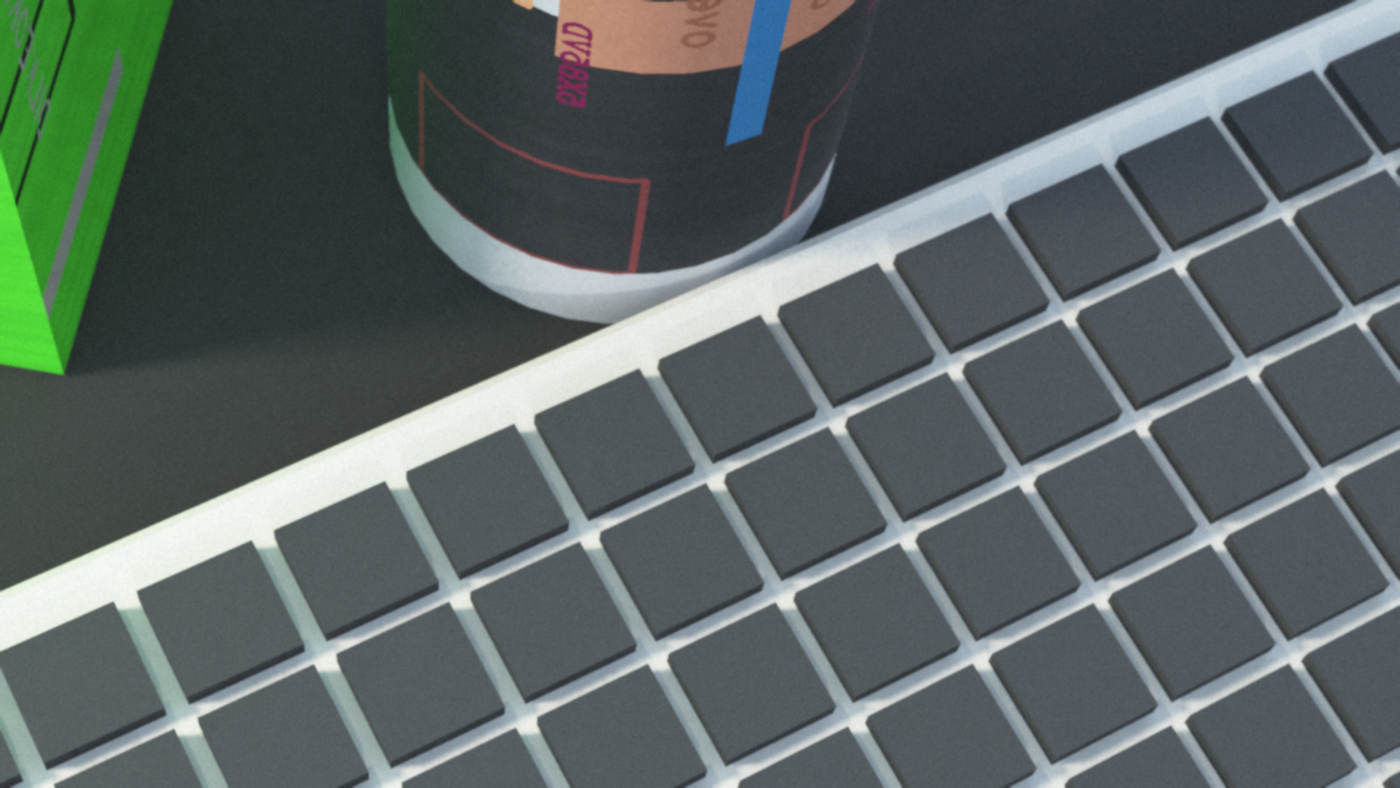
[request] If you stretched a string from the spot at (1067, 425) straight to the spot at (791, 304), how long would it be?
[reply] ~4.1cm
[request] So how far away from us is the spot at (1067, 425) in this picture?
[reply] ~34.7cm
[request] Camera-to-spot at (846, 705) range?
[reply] ~32.9cm
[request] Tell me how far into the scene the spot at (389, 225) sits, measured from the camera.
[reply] ~36.9cm
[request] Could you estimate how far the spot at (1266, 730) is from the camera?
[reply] ~33.0cm
